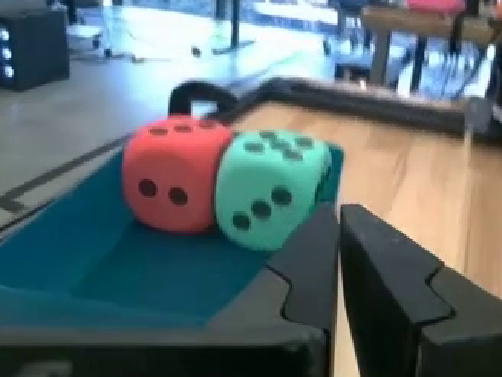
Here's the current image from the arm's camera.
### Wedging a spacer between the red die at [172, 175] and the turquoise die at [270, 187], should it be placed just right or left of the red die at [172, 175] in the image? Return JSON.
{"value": "right"}

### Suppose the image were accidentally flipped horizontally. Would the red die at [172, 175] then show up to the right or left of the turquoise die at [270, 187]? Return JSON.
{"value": "right"}

